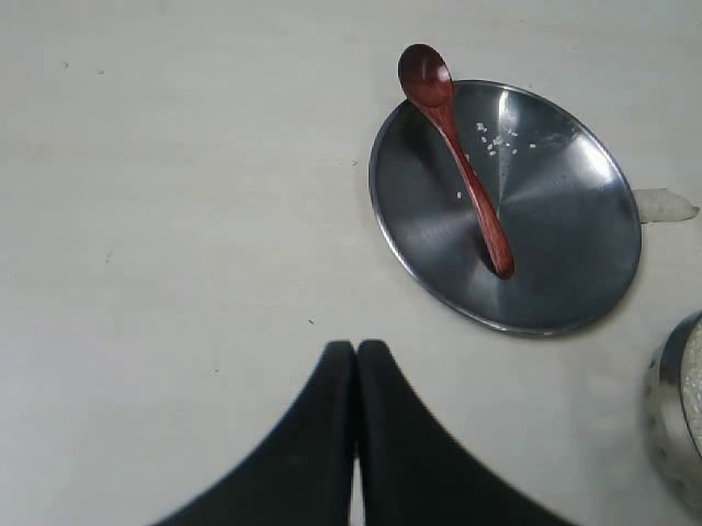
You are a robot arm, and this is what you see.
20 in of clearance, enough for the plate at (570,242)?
Yes.
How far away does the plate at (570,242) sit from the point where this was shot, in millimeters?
About 380 mm.
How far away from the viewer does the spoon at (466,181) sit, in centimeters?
About 36.8 cm.
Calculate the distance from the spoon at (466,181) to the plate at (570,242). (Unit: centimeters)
About 8.7 cm.
